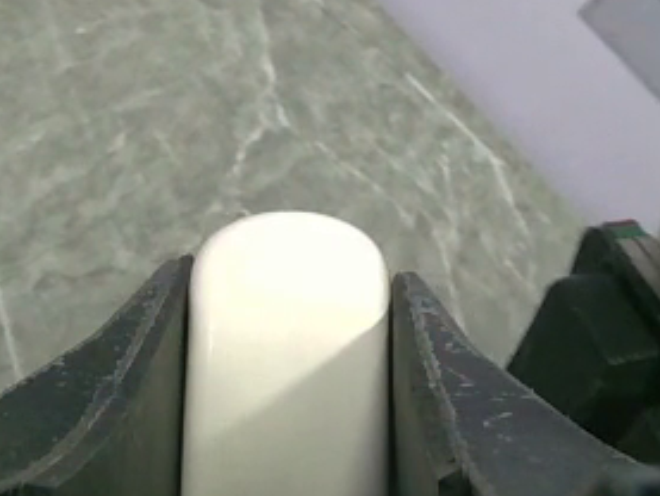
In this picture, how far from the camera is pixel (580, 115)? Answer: Approximately 72.4 cm.
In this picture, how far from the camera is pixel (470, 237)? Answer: Approximately 63.9 cm.
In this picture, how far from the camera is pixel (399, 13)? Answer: Approximately 76.1 cm.
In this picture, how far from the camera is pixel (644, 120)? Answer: Approximately 69.5 cm.
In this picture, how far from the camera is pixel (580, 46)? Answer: Approximately 69.9 cm.
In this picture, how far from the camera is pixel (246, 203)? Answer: Approximately 55.3 cm.
